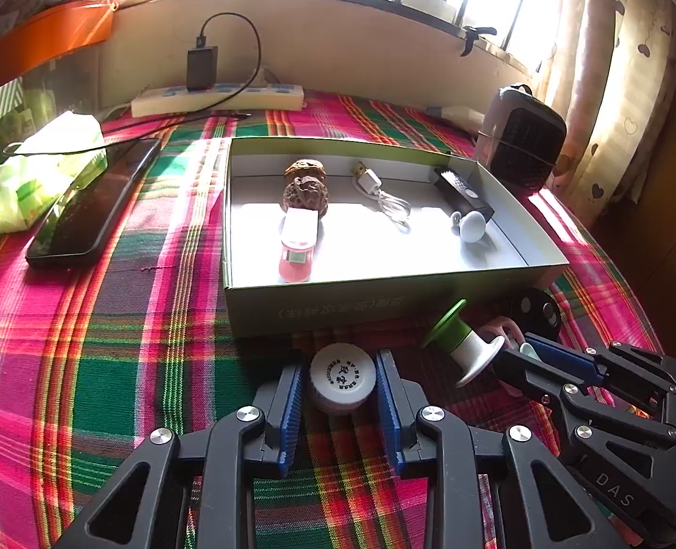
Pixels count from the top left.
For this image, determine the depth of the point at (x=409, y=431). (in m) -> Estimated at 0.073 meters.
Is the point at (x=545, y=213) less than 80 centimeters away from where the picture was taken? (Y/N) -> Y
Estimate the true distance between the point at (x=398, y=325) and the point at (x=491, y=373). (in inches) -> My estimate is 2.5 inches.
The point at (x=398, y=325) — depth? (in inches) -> About 6.1 inches.
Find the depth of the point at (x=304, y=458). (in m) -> Somewhere near 0.101 meters.
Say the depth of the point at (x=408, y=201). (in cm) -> 24.2 centimeters, roughly.
